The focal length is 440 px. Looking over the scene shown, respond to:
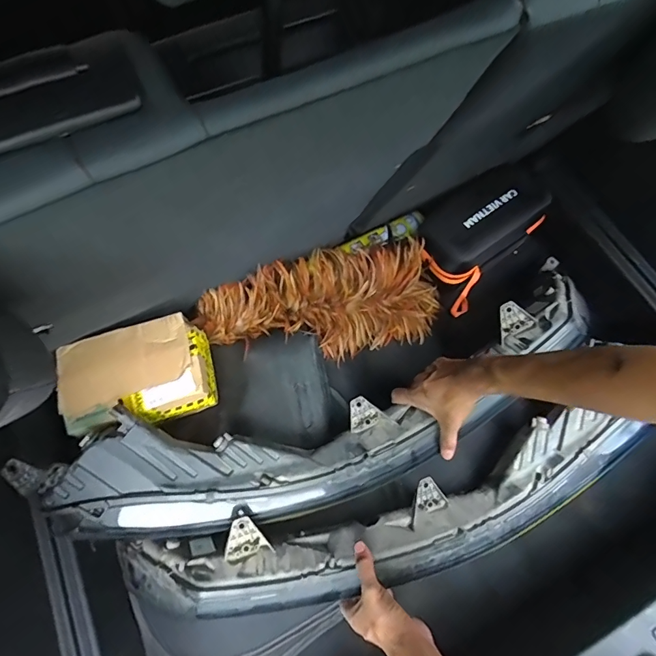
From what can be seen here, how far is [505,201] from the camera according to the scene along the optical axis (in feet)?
2.467

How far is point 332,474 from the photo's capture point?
24.56 inches

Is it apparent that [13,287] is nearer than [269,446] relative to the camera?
Yes

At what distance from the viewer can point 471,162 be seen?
1.938 feet

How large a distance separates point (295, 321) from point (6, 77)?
52.5cm

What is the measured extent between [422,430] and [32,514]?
1.742ft

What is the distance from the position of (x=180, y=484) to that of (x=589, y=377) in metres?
0.515

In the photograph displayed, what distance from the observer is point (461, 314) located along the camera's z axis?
2.646ft

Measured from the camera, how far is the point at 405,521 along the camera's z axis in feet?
2.106

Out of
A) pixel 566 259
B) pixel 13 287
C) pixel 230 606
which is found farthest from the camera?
pixel 566 259

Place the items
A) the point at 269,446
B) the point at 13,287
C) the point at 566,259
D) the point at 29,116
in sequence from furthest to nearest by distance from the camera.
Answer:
the point at 566,259 > the point at 269,446 > the point at 13,287 > the point at 29,116

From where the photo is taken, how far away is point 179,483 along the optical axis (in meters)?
0.597

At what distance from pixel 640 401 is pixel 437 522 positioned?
0.334m

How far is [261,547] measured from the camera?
58.8cm

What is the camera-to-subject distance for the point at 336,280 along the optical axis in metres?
0.764

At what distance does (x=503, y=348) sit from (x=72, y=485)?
63.0cm

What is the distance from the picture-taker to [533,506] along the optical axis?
2.124ft

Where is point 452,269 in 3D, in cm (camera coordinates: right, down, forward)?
(21.5, -10.0, 75.5)

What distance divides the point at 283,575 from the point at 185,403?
10.87 inches

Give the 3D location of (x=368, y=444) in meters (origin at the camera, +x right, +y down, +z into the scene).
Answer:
(0.060, 0.172, 0.649)

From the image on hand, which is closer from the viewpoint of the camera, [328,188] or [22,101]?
[22,101]

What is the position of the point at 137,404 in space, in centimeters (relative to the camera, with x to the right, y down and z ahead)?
(-27.4, 11.0, 63.3)

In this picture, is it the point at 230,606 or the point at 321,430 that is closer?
the point at 230,606
